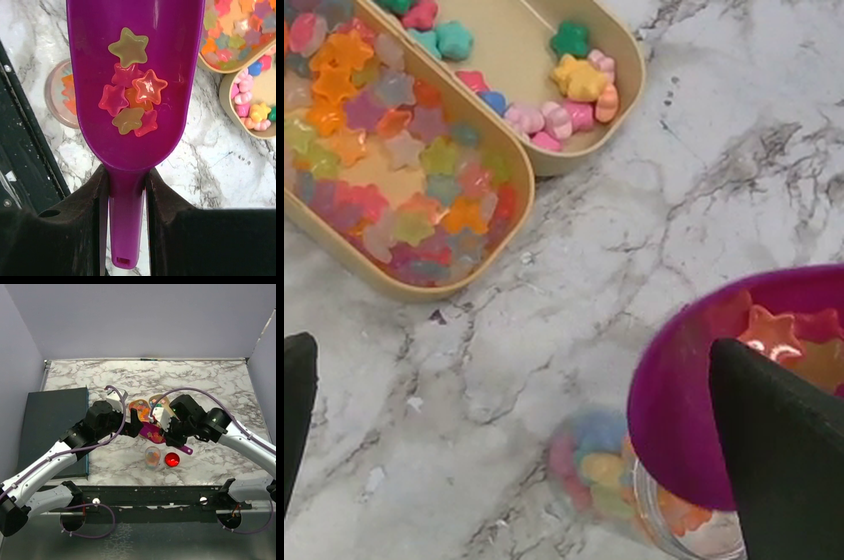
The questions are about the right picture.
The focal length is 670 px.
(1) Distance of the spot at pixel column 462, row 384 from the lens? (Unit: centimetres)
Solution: About 35.2 cm
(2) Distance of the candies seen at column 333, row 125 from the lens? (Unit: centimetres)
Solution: About 34.0 cm
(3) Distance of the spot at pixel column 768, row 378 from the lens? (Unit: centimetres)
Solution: About 11.6 cm
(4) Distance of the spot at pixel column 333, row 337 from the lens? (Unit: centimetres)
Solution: About 33.3 cm
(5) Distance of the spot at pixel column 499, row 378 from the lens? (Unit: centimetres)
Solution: About 36.0 cm
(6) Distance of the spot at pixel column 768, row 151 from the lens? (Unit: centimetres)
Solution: About 45.8 cm
